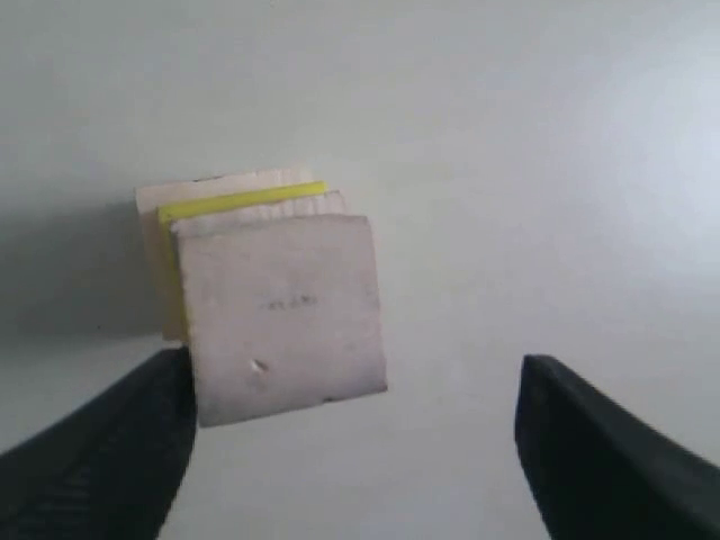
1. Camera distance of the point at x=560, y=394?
~9.9 centimetres.
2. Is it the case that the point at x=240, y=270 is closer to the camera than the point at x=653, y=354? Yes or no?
Yes.
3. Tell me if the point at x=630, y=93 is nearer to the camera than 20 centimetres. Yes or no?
No.
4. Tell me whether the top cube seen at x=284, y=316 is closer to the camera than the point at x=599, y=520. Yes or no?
No.
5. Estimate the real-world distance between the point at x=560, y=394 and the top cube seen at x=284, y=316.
~5.4 centimetres.
